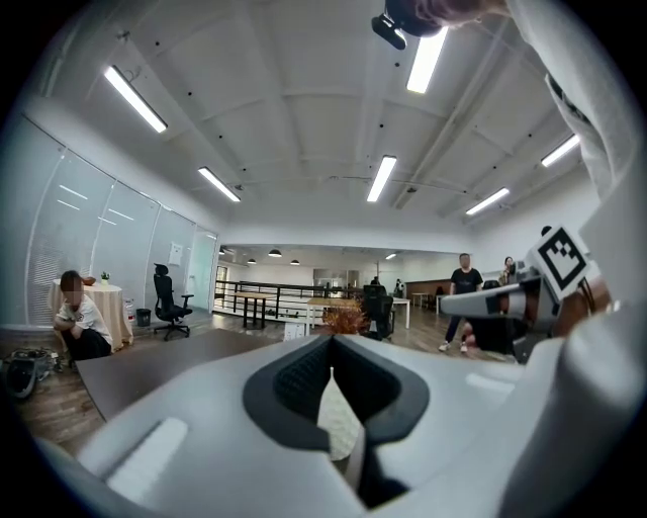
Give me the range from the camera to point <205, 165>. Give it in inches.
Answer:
101.7 in.
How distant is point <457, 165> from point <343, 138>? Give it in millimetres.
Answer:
2365 mm.
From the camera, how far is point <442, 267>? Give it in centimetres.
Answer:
493.4 cm.
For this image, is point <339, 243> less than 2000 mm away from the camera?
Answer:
No.
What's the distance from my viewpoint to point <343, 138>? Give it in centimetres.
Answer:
237.6 cm.
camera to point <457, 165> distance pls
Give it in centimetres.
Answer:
222.1 cm.
